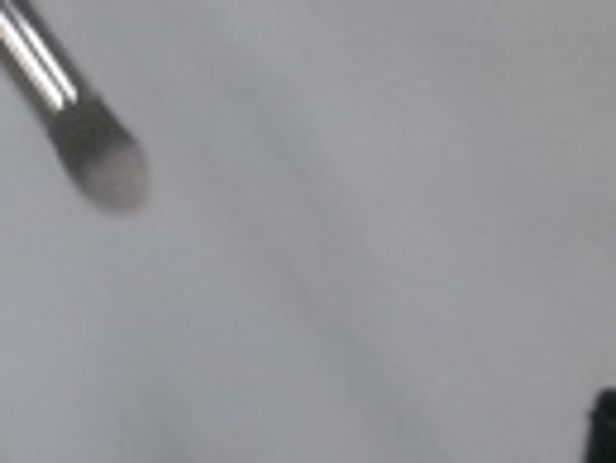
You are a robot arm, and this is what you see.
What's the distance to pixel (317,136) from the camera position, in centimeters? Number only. 21.6
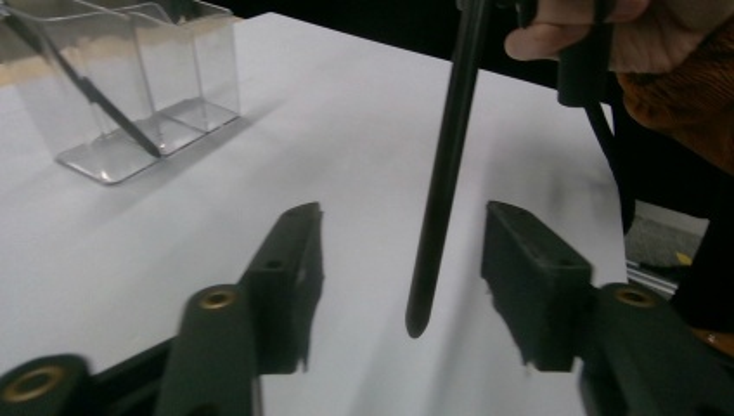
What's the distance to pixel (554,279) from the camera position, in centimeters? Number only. 7.0
